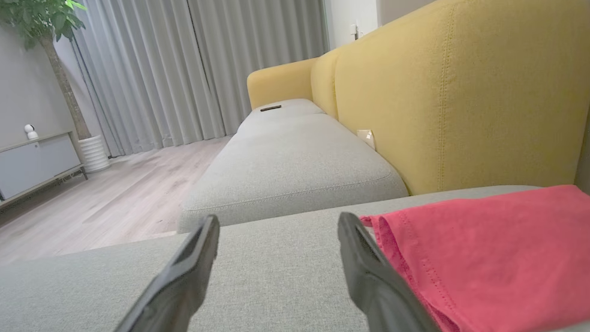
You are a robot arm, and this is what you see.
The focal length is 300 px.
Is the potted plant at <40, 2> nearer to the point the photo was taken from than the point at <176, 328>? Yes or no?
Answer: no
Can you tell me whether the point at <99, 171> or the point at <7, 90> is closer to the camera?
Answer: the point at <7, 90>
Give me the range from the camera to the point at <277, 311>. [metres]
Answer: 0.26 m
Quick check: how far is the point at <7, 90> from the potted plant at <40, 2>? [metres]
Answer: 0.90 m
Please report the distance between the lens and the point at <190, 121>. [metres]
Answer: 3.89 m
